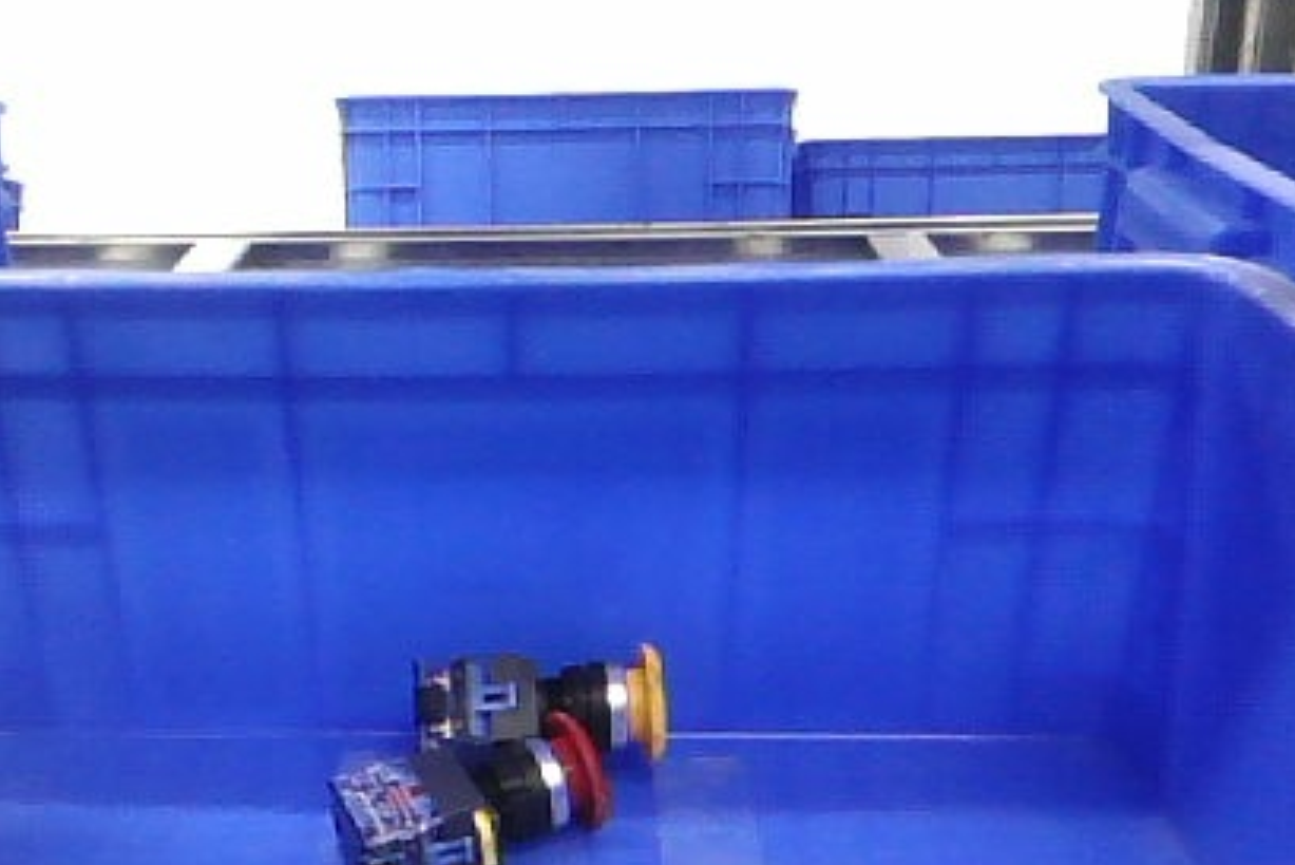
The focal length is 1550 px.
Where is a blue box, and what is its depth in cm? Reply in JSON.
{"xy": [685, 156], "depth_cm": 128.5}
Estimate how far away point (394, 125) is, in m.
1.288
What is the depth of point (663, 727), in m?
0.473
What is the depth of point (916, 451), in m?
0.457
